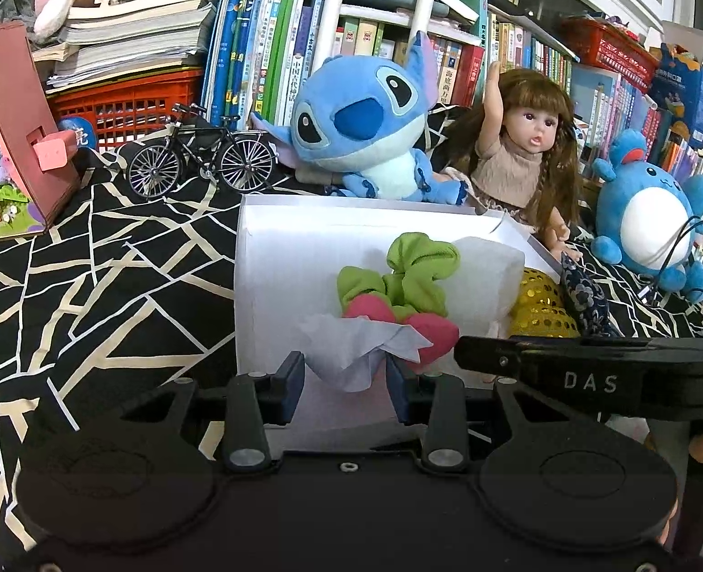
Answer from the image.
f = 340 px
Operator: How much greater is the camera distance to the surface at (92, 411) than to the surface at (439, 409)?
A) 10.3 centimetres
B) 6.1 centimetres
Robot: B) 6.1 centimetres
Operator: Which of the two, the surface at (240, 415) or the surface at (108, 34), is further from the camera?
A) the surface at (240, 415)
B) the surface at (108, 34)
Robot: B) the surface at (108, 34)
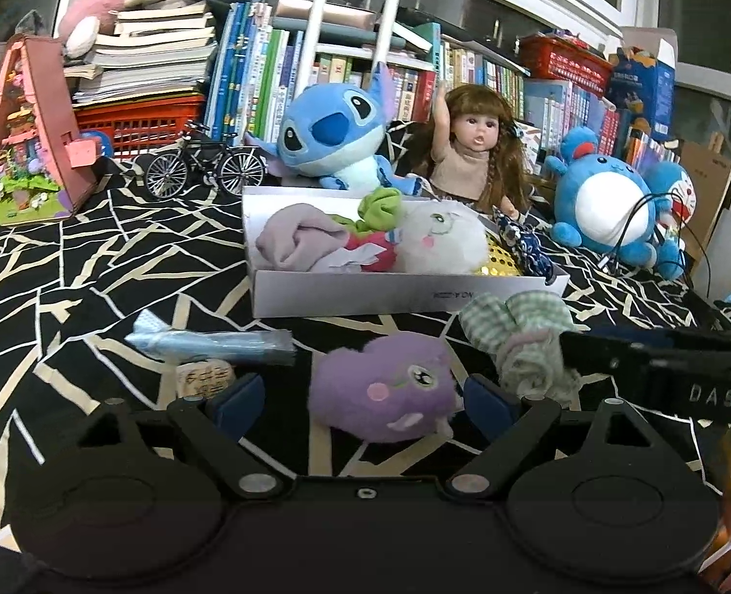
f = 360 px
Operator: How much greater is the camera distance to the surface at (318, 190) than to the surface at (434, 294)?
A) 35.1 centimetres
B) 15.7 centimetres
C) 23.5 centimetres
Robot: B) 15.7 centimetres
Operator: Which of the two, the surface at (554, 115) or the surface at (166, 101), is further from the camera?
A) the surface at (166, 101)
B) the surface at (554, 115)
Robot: B) the surface at (554, 115)
